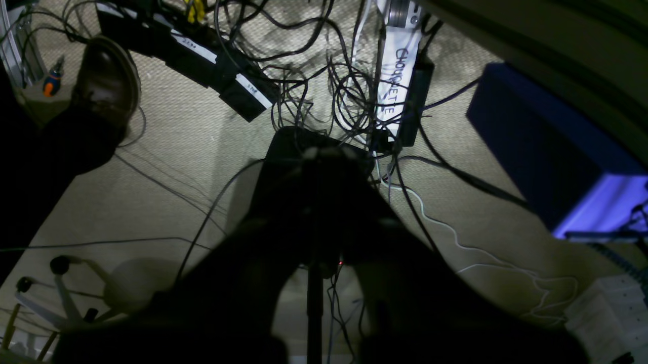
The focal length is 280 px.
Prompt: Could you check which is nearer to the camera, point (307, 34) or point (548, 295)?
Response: point (307, 34)

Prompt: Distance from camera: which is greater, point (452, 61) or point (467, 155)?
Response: point (467, 155)

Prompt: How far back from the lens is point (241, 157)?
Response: ~0.748 meters

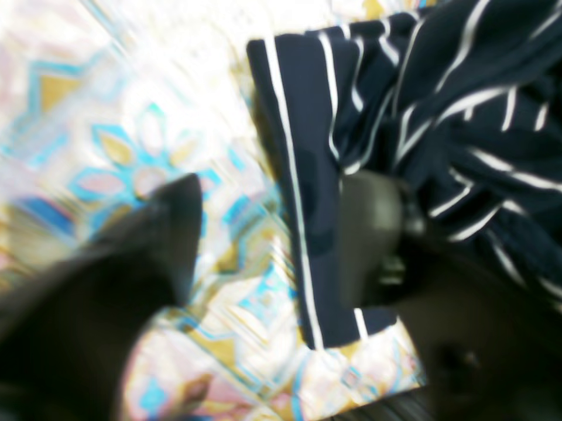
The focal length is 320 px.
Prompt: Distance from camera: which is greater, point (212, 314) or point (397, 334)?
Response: point (397, 334)

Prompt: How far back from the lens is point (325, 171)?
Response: ~0.163 meters

